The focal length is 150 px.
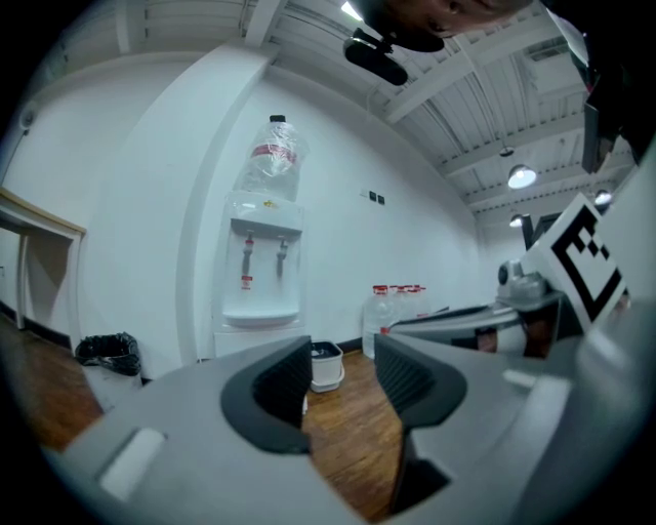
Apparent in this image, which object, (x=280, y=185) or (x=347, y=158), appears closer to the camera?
(x=280, y=185)

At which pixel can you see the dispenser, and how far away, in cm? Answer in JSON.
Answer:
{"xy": [265, 277], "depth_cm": 47.6}

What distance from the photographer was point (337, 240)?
3.630 ft

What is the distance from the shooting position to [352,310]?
43.08 inches

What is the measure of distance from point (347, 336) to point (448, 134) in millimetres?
3269

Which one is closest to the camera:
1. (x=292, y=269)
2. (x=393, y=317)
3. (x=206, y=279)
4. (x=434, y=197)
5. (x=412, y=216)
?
(x=292, y=269)

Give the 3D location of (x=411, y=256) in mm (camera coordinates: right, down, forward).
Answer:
(873, -28, 1588)

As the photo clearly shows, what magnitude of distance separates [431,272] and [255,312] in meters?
2.047

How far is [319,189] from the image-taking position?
107.5 centimetres

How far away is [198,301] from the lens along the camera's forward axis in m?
0.602

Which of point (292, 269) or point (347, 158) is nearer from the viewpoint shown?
point (292, 269)

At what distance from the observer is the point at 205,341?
0.588 m

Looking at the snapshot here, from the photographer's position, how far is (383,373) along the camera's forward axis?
94 millimetres

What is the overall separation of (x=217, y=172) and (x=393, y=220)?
4.950 ft

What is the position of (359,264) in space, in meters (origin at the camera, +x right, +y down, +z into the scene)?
(0.210, 0.036, 1.183)

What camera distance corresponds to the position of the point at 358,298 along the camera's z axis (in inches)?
44.69

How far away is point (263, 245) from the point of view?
47.9 cm

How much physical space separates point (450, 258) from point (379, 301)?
2.113 m
